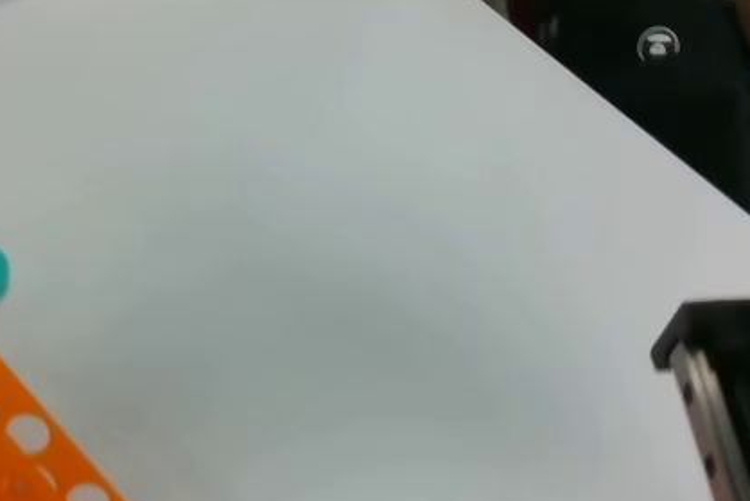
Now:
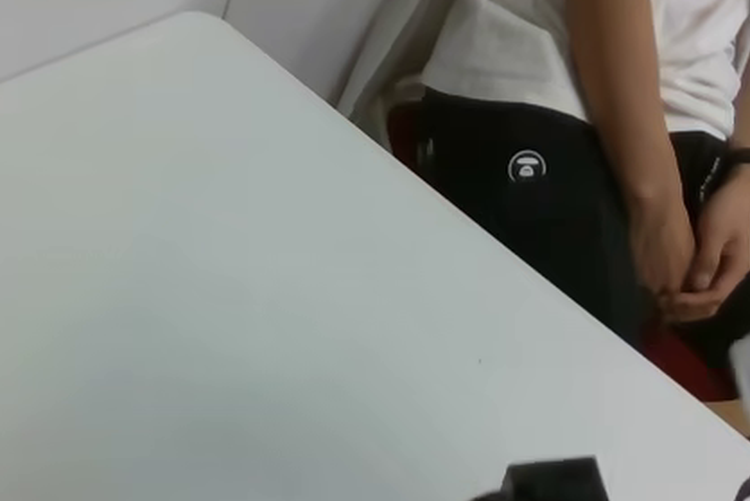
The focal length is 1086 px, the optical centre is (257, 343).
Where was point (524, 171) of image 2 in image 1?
[655, 49]
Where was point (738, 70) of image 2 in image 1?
out of view
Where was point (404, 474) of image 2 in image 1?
[522, 359]
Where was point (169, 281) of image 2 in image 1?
[282, 160]
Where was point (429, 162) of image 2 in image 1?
[553, 40]
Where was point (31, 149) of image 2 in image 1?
[143, 25]
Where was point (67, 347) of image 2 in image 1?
[181, 225]
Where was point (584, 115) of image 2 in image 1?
out of view
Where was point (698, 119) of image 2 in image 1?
out of view
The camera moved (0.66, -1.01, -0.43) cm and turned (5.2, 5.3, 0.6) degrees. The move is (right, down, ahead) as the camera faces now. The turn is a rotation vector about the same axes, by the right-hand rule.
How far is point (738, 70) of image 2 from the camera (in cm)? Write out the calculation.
In image 1: out of view, so can't triangulate
Depth: about 95.4 cm
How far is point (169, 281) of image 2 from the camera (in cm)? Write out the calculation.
In image 1: (282, 160)
Lens distortion: small
With the camera's turn undone = (282, 160) rotated by (-5.2, -5.3, -0.6) degrees = (180, 260)
Disparity in y = 260 - 281 = -21 px
Pixels from centre = 260 - 343 = -83 px
Depth = (focal length * move down - pixels from centre * move ahead) / disparity = (1086 * (-1.01) - (-83) * (-0.43)) / (-21) = (-1096.86 - 35.69) / (-21) = -1132.55 / (-21) = 53.9 cm
